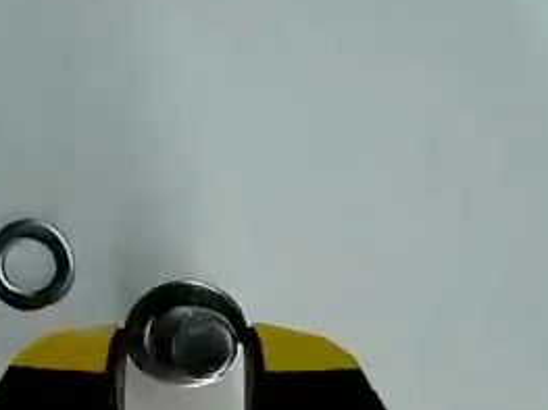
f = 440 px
The distance between the camera and the point at (x=336, y=84) comes out to 214 mm.
Of the point at (x=534, y=229) and the point at (x=267, y=250), the lower depth value goes to the point at (x=267, y=250).
For the point at (x=126, y=296) versus the point at (x=165, y=1), closer to the camera is the point at (x=126, y=296).
